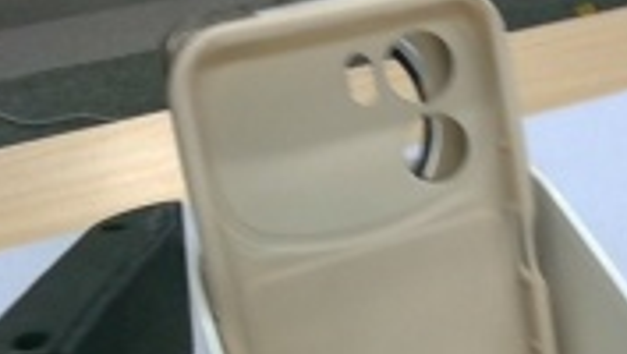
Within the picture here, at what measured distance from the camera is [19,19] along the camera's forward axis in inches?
70.37

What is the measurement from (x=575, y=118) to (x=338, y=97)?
227 mm

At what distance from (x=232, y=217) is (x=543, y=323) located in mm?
86

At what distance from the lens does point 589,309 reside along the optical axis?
186 millimetres

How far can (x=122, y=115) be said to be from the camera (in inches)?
59.26

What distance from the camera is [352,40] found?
0.183m

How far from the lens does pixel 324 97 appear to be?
0.604 feet

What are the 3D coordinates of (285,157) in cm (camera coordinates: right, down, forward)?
(-0.6, -0.5, 18.5)

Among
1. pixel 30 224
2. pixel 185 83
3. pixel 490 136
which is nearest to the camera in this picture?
pixel 185 83

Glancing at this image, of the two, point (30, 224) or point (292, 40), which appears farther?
point (30, 224)

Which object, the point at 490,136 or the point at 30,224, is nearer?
the point at 490,136

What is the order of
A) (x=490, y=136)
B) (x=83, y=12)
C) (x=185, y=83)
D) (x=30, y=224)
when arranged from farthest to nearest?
(x=83, y=12) → (x=30, y=224) → (x=490, y=136) → (x=185, y=83)

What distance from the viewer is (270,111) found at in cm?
18.2

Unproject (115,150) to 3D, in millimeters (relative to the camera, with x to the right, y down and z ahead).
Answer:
(-101, -13, 406)

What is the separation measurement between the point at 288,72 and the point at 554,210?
0.251 ft

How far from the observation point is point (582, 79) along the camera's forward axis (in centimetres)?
43.3

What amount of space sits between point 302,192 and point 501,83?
0.056 meters

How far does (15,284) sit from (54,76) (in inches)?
54.45

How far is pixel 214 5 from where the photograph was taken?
1.784 m

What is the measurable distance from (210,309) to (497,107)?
3.35 inches

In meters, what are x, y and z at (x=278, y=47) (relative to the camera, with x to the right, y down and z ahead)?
(-0.008, -0.030, 0.179)

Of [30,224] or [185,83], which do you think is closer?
[185,83]

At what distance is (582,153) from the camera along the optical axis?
35.5 cm
